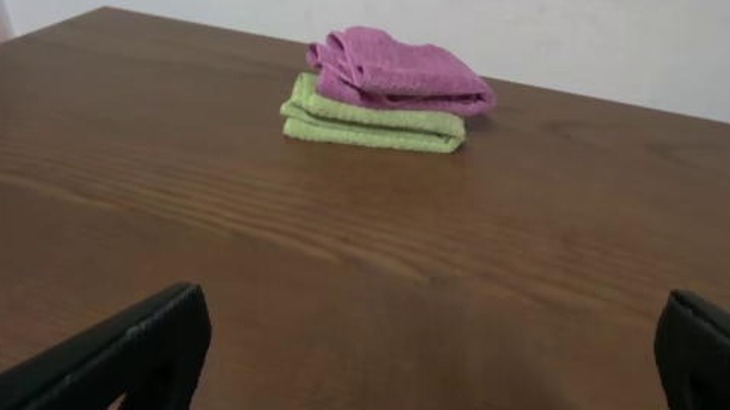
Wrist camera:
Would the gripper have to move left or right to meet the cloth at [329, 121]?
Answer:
Easy: left.
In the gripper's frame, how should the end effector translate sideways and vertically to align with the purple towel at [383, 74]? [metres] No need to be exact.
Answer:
Move 0.04 m to the left and 0.06 m down.
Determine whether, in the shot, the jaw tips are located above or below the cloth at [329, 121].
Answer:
In the shot, the jaw tips are below the cloth at [329, 121].
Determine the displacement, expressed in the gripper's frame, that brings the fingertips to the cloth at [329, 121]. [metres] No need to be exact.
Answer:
Using the gripper's own axes, the move from the fingertips to the cloth at [329, 121] is 0.09 m to the left, 0.11 m down and 0.33 m forward.
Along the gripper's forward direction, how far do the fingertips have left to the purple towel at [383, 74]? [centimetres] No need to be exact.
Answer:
Close to 33 cm.
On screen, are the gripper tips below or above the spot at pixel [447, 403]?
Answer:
The gripper tips appear above the spot at pixel [447, 403] in the image.
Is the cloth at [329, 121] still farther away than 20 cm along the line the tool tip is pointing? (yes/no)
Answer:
Yes.
